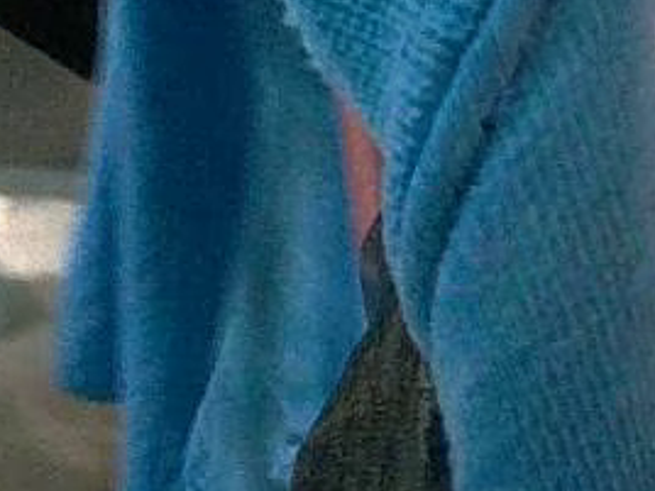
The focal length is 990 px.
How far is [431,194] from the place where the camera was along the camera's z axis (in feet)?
0.186

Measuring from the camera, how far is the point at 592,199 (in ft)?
0.179

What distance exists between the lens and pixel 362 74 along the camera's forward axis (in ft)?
0.198

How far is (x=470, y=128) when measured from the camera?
5.5 centimetres

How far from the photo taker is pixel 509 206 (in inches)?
2.16

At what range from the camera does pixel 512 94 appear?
0.055 meters
